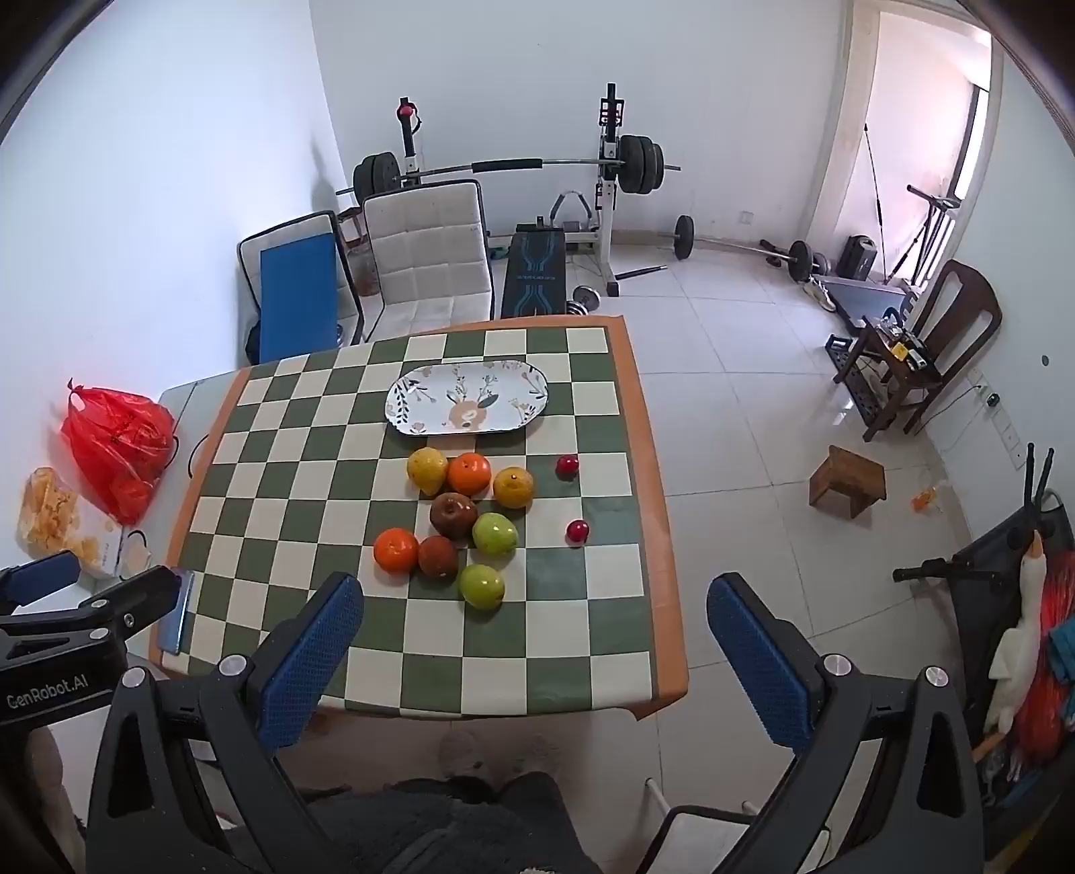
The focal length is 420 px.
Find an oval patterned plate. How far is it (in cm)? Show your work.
Position in the image: (468, 396)
Edge pixels: (386, 401), (547, 393)
Apparent span = √((547 - 386)² + (401 - 393)²) = 161 px
True span ≈ 27.7 cm
Distance = focal length × true span / apparent span = 420 × 27.7 / 161 = 72.3 cm
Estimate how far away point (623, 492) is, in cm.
59.2
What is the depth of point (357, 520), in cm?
58.0
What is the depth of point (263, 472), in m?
0.633
